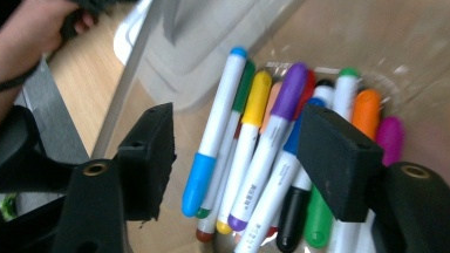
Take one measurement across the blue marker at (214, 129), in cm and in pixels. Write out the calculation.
True size ≈ 14.0 cm
Opposite edges: (187, 216), (240, 48)
Size in pixels = √((240 − 187)² + (216 − 48)²) = 176 px
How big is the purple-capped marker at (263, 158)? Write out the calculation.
True size ≈ 13.6 cm
Opposite edges: (234, 230), (302, 64)
Size in pixels = √((302 − 234)² + (230 − 64)²) = 179 px
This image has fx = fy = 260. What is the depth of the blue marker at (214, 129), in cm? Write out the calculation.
Distance from the camera = focal length × true size / size in pixels = 260 × 14.0 / 176 = 20.7 cm
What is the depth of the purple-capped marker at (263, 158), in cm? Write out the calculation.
Distance from the camera = focal length × true size / size in pixels = 260 × 13.6 / 179 = 19.8 cm
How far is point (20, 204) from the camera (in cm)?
126.9
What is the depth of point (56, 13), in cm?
32.6
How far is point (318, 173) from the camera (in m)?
0.09
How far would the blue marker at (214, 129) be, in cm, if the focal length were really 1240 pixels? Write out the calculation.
Distance from the camera = focal length × true size / size in pixels = 1240 × 14.0 / 176 = 98.6 cm
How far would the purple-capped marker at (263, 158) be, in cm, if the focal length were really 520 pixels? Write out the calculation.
Distance from the camera = focal length × true size / size in pixels = 520 × 13.6 / 179 = 39.5 cm
